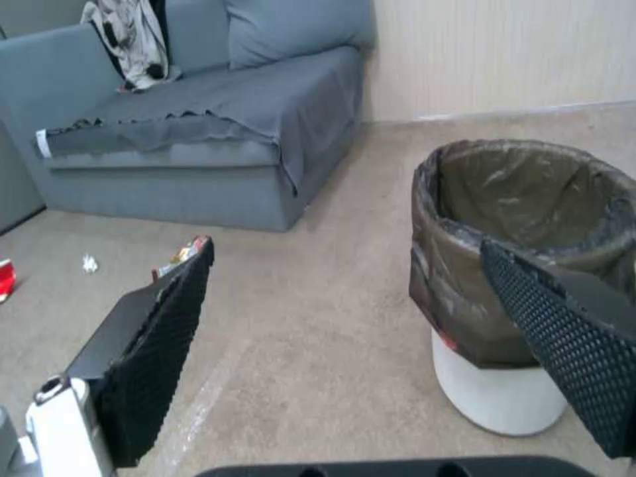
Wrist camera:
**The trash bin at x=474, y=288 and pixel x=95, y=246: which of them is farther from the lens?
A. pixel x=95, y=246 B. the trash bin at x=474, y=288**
A

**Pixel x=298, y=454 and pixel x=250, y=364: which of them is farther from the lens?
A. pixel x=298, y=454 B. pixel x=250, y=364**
B

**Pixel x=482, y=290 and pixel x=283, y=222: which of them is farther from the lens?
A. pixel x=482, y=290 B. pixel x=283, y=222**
B

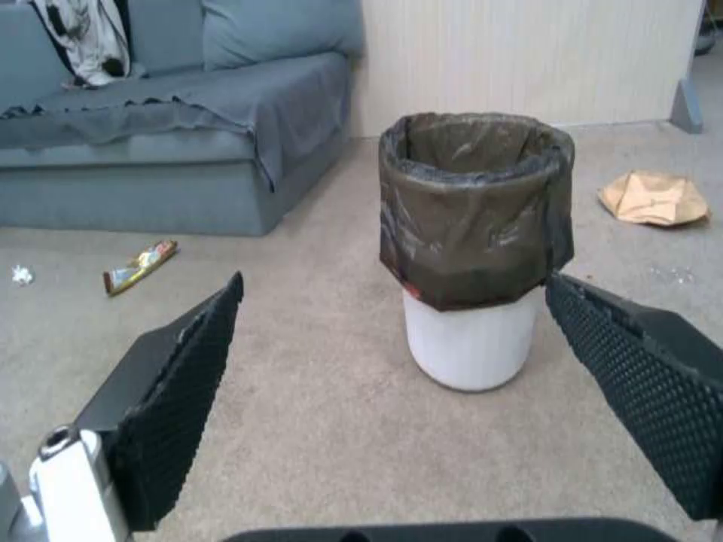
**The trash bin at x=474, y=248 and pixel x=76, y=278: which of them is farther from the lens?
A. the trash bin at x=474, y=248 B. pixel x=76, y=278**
B

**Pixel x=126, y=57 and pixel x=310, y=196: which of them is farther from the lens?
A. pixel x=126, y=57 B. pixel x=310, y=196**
A

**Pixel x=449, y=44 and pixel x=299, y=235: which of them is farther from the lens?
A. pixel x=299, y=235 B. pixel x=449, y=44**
B

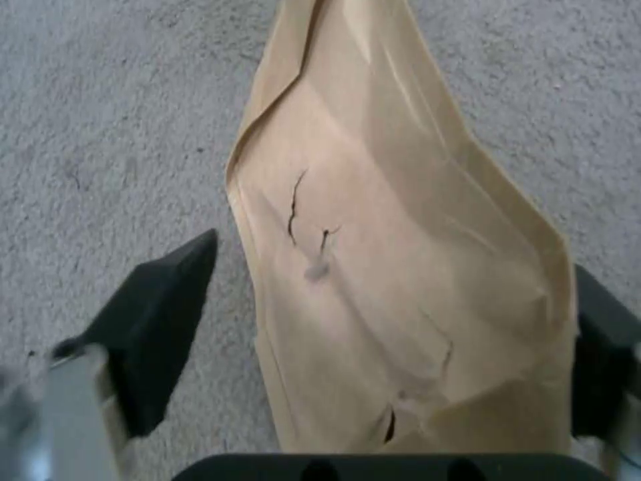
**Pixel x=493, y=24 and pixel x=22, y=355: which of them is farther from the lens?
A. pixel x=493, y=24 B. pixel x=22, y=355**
A

